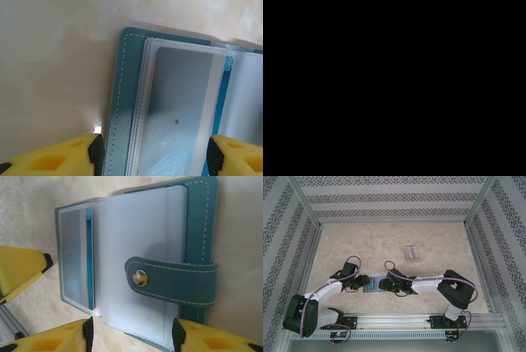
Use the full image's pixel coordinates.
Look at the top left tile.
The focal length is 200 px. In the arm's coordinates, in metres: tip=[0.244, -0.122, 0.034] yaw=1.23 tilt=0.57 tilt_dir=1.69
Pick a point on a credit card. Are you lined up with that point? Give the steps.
Credit card: pixel (182, 109)
Where the gripper would land: (143, 131)
Gap right in the image: about 0.025 m
Gap up in the image: about 0.008 m
Image right, in the arm's axes = (cos(yaw), sin(yaw)) = (cos(1.23), sin(1.23)) = (0.334, 0.942)
Image up, in the arm's axes = (-sin(yaw), cos(yaw)) = (-0.942, 0.334)
Move = gap right * image right + gap up * image up = 0.025 * (0.334, 0.942) + 0.008 * (-0.942, 0.334) = (0.001, 0.026) m
Goal = tip + move = (0.244, -0.122) + (0.001, 0.026) = (0.245, -0.096) m
Length of the move = sqrt(0.001^2 + 0.026^2) = 0.026 m
Lined up (within 0.02 m)? 0.026 >= 0.02, so no
